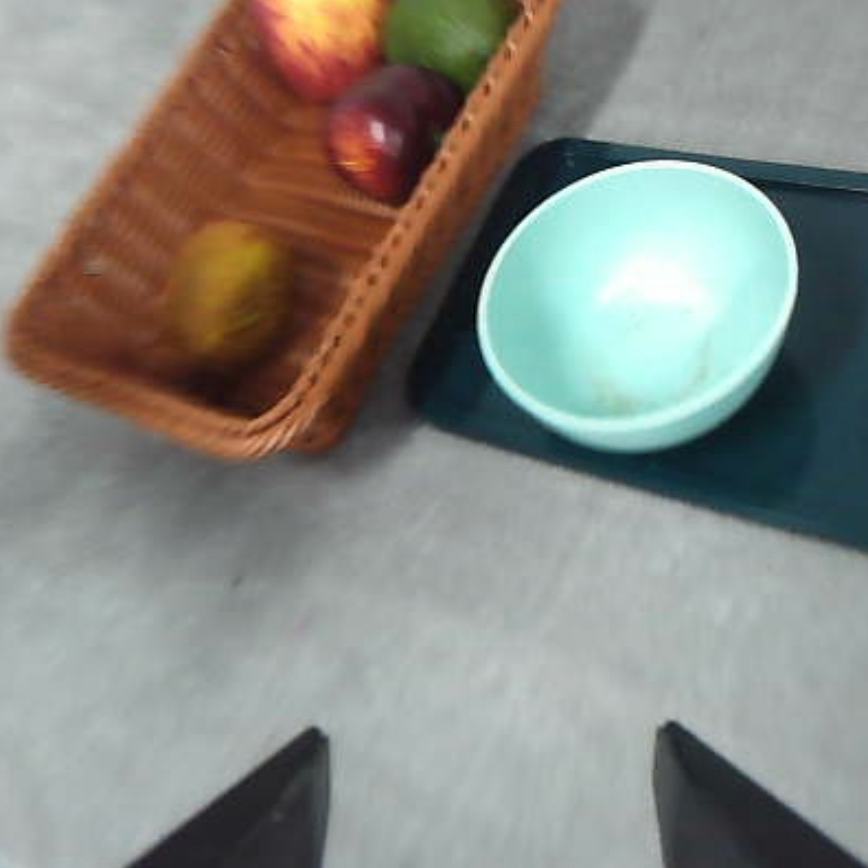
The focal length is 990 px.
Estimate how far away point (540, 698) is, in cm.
37.7
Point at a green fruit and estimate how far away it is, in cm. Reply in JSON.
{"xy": [452, 31], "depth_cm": 46.3}
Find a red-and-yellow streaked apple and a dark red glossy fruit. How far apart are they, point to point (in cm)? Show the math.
Red-and-yellow streaked apple: at (321, 31), depth ~ 48.8 cm
Dark red glossy fruit: at (386, 128), depth ~ 44.7 cm
Gap in the image plane ~ 7.3 cm
Depth gap = 48.8 - 44.7 = 4.1 cm
Straight-line distance = sqrt(gap in the image plane**2 + depth gap**2) = sqrt(7.3**2 + 4.1**2) = 8.4 cm
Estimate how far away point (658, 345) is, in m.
0.419
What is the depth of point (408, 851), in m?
0.369
